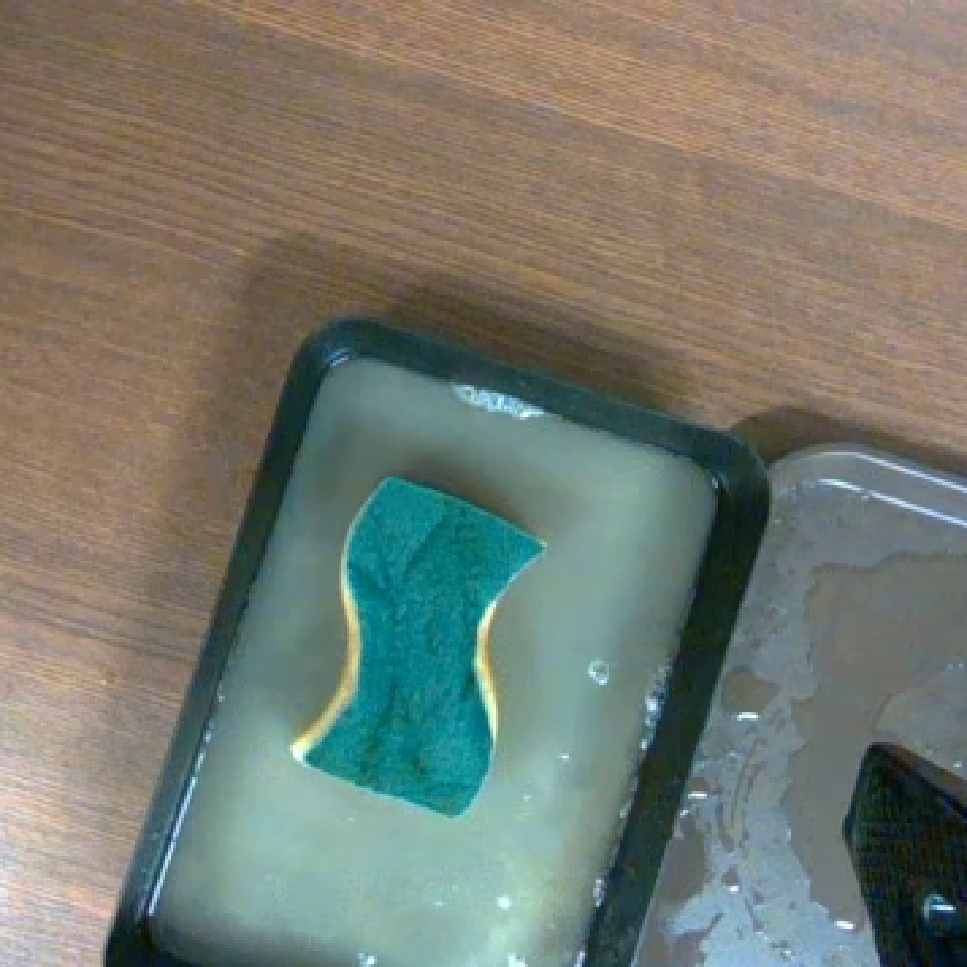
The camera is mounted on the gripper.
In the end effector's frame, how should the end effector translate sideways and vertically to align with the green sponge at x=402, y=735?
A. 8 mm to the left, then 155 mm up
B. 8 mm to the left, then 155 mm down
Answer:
B
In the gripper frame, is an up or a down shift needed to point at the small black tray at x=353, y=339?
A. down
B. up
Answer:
A
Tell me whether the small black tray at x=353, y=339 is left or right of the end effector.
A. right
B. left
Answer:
B
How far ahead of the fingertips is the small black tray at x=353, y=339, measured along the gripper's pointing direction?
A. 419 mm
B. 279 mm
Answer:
B
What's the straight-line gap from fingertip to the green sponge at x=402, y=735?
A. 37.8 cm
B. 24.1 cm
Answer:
B
